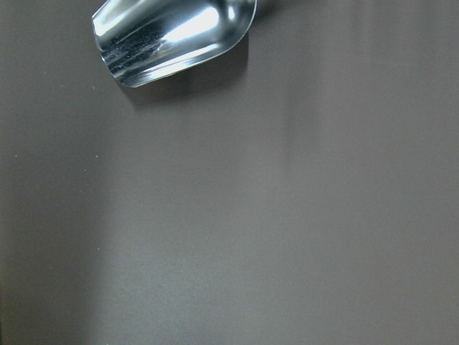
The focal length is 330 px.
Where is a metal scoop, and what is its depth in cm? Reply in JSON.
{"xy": [148, 39], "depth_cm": 28.6}
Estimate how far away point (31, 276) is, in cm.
30.8
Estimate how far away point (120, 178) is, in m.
0.31
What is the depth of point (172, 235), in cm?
32.2
